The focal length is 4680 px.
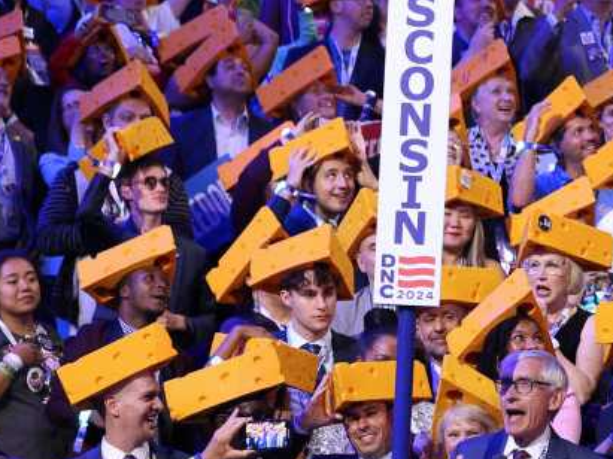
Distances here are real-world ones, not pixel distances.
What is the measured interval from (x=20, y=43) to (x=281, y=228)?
13.6 feet

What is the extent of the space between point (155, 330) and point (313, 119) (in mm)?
5375

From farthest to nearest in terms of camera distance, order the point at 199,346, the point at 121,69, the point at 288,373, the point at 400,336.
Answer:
the point at 121,69 → the point at 199,346 → the point at 288,373 → the point at 400,336

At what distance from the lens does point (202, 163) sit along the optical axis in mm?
25577

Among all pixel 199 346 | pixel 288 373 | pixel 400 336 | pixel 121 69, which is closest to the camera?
pixel 400 336

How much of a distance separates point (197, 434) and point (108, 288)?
160 cm

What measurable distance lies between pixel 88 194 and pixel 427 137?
8.28 meters

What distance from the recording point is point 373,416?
17797mm

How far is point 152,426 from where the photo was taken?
18.1m

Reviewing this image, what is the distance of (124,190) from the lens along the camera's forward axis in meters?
22.6

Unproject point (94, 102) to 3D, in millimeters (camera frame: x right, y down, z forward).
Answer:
(-1115, -671, 24681)

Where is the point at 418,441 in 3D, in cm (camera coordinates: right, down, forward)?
(44, 84, 1847)

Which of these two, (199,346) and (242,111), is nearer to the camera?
(199,346)

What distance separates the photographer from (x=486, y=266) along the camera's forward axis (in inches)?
861

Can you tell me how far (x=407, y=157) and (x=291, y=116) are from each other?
11.3 metres

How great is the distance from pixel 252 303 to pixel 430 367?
1732 millimetres

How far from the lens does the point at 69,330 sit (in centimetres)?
2254

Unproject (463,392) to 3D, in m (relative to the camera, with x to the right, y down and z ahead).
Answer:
(0.62, 0.64, 18.43)

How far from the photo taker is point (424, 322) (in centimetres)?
2017

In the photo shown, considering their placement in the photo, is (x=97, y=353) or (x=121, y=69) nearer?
(x=97, y=353)

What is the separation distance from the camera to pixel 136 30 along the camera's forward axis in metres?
27.9

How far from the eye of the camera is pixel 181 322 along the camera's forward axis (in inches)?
824

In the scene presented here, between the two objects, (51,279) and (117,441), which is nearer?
(117,441)
